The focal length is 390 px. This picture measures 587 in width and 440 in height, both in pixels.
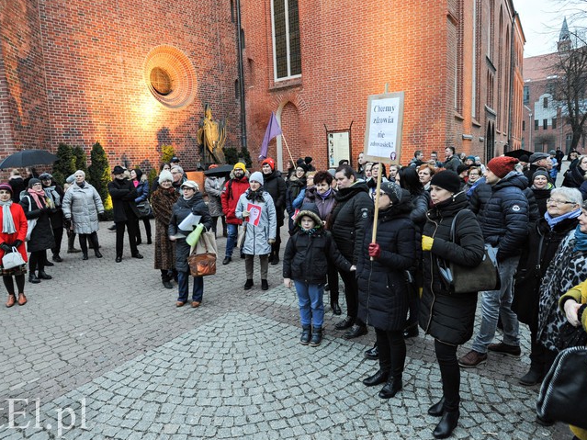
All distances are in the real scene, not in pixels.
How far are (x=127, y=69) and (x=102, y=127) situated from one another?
2.47 metres

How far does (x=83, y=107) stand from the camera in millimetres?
13183

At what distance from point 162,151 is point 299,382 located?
1389 centimetres

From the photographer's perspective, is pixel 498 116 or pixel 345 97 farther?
pixel 498 116

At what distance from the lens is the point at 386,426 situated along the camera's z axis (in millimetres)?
2958

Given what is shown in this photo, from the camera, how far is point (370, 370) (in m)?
3.76

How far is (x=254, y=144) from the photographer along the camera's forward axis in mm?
19085

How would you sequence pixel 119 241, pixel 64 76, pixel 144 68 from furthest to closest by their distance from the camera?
pixel 144 68, pixel 64 76, pixel 119 241

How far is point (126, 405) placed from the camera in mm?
3227

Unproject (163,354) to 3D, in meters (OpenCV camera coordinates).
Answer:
(-1.41, 1.45, 4.11)

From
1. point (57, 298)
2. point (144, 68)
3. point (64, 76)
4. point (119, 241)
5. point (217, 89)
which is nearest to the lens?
point (57, 298)

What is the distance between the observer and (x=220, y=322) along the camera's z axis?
16.1 ft

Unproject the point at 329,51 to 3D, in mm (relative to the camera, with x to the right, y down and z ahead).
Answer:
(1424, -6785, 15583)

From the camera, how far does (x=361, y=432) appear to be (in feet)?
9.51

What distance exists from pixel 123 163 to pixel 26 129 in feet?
11.9

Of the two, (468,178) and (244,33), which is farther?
(244,33)

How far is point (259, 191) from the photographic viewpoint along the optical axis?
251 inches

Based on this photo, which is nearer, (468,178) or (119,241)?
(468,178)

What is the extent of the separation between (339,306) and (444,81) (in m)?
10.9

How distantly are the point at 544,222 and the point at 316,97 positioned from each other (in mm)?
13825

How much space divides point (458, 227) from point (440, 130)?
11984 mm

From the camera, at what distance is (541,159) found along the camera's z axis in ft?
21.7

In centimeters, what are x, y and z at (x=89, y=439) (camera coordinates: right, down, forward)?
(-153, 164, 283)
